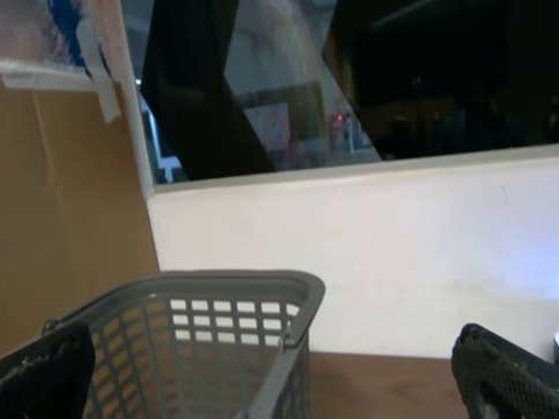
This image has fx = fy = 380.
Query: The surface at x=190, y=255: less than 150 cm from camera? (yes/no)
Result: yes
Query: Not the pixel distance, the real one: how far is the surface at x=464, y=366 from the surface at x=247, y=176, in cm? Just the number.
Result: 70.5
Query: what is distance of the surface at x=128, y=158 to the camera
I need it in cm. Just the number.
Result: 77.9
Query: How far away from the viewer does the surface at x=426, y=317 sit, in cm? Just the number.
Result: 72.2
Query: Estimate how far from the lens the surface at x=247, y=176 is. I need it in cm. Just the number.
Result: 77.9
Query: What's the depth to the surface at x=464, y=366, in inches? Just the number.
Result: 3.6
